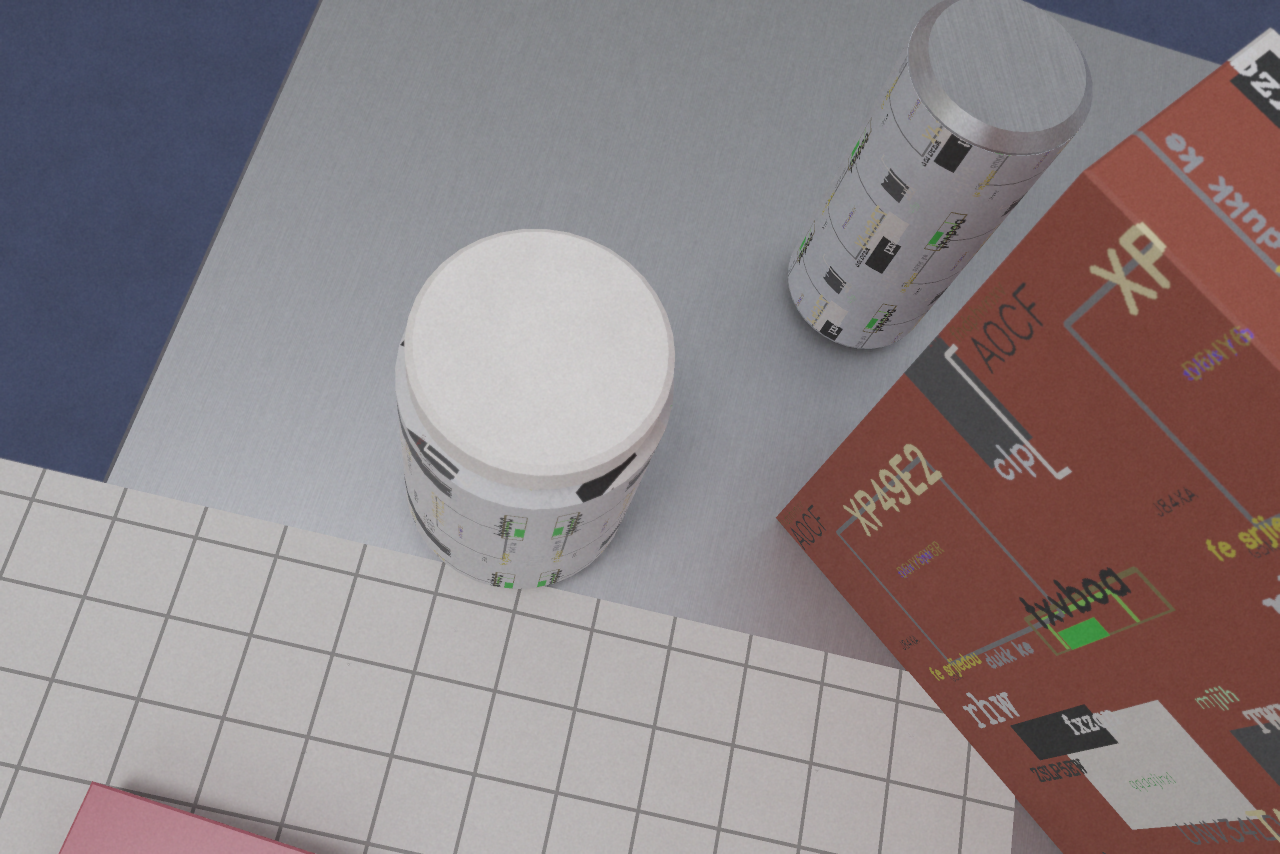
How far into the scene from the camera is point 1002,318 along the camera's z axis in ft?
0.836

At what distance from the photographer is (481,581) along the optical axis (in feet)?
1.252

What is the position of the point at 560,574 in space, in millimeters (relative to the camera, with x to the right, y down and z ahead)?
(-25, 46, 378)

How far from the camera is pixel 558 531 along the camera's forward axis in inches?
12.84

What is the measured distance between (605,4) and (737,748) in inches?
11.45

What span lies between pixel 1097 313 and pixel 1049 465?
0.167 ft

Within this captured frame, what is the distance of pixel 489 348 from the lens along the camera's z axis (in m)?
0.295

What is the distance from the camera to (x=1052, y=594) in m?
0.302

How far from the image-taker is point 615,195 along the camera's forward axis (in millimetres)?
450

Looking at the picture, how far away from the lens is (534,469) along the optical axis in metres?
0.287

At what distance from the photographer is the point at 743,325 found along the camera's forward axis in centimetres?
43.9

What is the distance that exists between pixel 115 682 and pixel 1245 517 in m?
0.309

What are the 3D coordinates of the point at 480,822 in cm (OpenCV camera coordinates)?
(-4.8, 11.9, 36.3)

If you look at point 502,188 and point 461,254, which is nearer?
point 461,254

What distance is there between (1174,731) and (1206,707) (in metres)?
0.019

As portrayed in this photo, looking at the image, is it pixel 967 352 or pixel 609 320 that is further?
pixel 609 320

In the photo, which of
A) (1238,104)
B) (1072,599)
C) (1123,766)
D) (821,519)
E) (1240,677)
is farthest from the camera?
(821,519)
